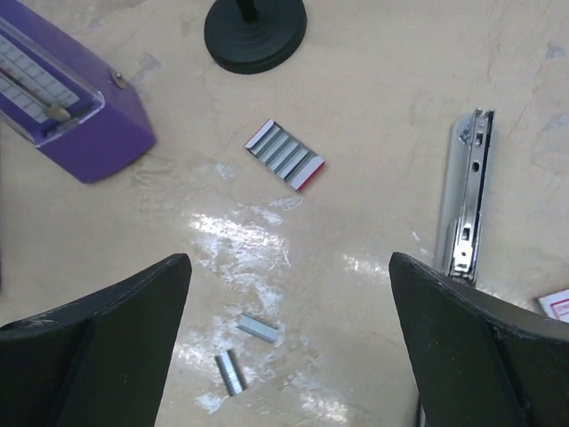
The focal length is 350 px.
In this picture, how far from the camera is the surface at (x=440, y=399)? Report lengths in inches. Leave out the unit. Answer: 3.9
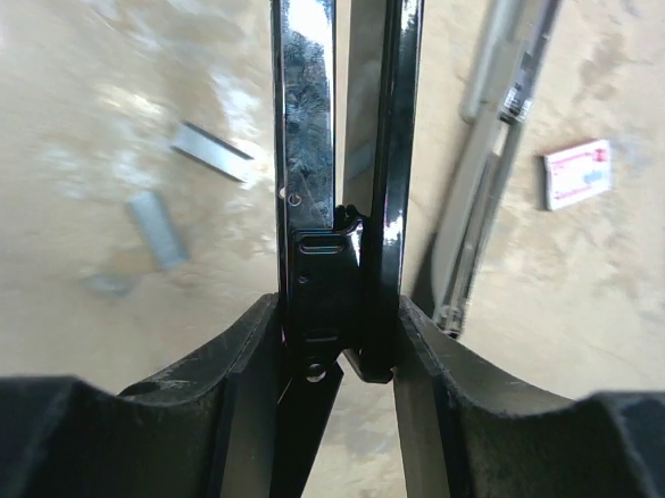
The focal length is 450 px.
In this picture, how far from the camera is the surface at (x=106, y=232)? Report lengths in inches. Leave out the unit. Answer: 7.7
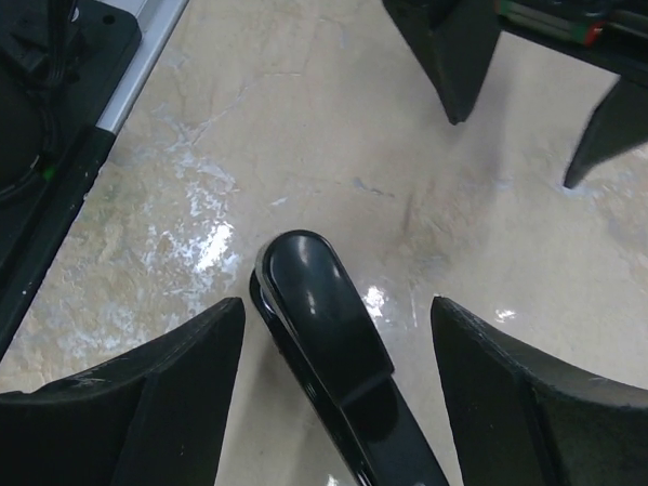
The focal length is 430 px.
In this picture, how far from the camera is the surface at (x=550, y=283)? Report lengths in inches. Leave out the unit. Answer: 9.1
